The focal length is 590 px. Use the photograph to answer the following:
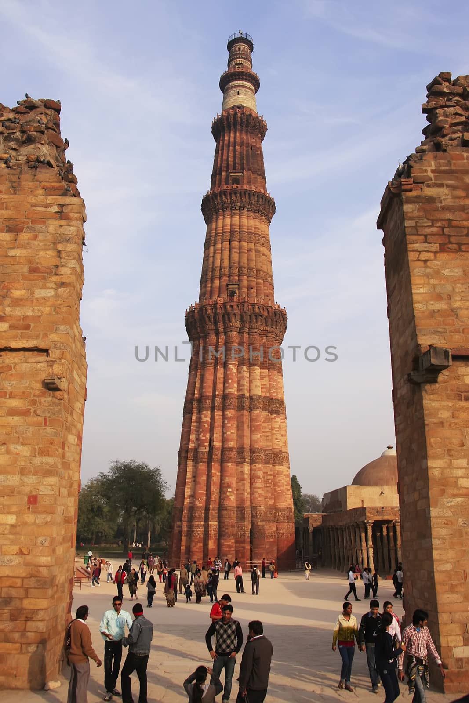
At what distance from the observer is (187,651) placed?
950 cm

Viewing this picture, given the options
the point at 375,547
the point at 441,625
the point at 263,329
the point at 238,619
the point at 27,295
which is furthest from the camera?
the point at 263,329

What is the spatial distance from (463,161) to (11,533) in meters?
8.30

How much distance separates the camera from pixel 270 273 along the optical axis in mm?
36250

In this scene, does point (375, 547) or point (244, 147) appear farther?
point (244, 147)

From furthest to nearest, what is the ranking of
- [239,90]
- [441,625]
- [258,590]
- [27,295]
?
[239,90]
[258,590]
[27,295]
[441,625]

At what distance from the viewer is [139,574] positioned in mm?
25203

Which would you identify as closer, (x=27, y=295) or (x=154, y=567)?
(x=27, y=295)

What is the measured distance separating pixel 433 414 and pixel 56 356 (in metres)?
5.12

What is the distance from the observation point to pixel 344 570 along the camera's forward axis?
2809 cm

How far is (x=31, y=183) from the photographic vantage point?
8844mm

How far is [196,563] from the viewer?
23859 millimetres

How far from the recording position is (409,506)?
8508 millimetres

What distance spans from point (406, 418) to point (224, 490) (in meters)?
21.7

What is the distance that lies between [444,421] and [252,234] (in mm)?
29586

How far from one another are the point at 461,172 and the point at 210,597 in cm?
1383

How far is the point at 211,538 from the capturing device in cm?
2870

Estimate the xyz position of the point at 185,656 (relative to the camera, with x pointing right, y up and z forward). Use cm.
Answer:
(-76, -473, 914)

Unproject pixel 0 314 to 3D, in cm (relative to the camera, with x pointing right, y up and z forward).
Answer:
(-327, 52, 823)

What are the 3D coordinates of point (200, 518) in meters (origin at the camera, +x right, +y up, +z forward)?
(-1.68, -8.28, 29.23)

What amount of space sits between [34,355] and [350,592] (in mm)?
14024

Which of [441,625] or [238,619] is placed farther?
[238,619]

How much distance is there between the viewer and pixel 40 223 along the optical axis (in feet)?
28.5
